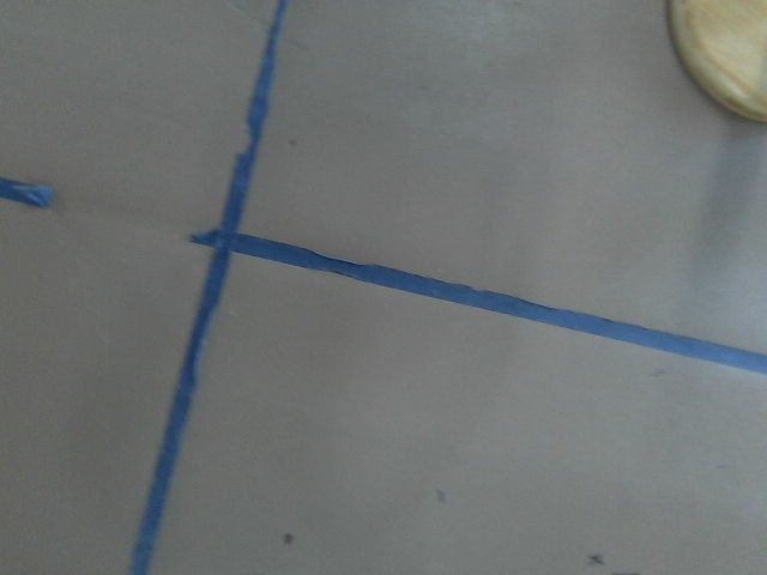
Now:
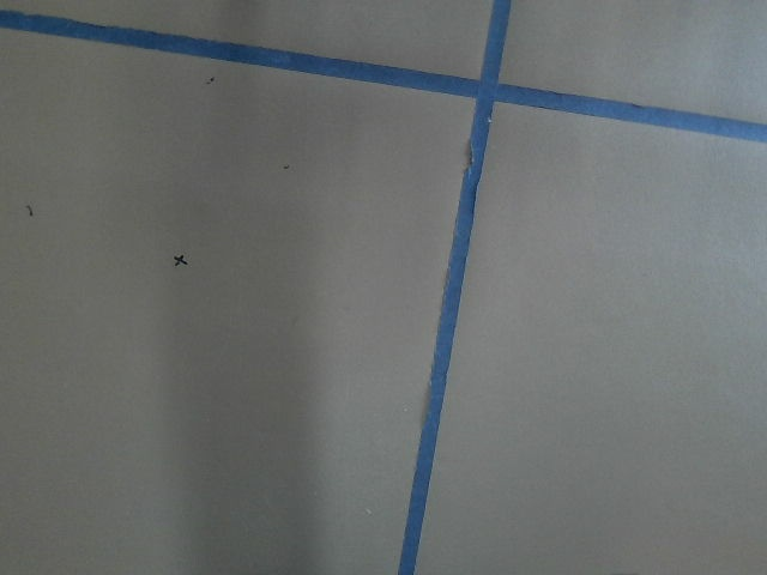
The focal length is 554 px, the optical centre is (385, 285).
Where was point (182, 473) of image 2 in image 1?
out of view
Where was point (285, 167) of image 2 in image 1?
[719, 464]
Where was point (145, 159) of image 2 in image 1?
[575, 447]
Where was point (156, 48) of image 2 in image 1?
[602, 333]
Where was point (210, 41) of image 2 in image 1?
[659, 331]
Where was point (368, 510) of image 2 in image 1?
out of view
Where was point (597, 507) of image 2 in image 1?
out of view
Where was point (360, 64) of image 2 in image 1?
out of view
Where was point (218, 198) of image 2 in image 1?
[646, 492]
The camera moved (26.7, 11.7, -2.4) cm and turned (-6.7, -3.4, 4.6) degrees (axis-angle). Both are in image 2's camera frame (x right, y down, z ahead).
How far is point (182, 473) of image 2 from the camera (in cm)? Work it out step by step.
Match in image 1: out of view, so can't triangulate
Depth: about 35.2 cm
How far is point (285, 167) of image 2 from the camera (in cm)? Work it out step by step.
Match in image 1: (719, 464)
Lens distortion: small
With the camera's turn undone = (719, 464) rotated by (6.7, 3.4, -4.6) degrees = (766, 372)
Parallax in x = 766 - 285 = 481 px
Pixels from centre = 766 - 385 = 381 px
Depth = (focal length * move right - pixels from centre * move ahead) / parallax = (554 * 26.7 - 381 * (-2.4)) / 481 = (14791.8 - (-914.4)) / 481 = 15706.2 / 481 = 32.7 cm
